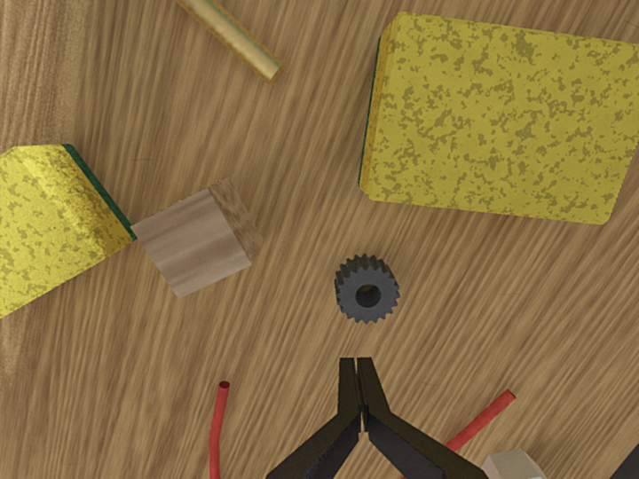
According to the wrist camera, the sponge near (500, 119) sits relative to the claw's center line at 87 mm up.
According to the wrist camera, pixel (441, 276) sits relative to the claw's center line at 5 mm up.
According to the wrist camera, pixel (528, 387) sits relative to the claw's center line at 73 mm down.
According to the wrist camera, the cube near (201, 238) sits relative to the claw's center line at 39 mm up.
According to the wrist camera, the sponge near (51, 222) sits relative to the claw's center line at 45 mm up.
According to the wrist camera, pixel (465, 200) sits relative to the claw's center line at 54 mm up.
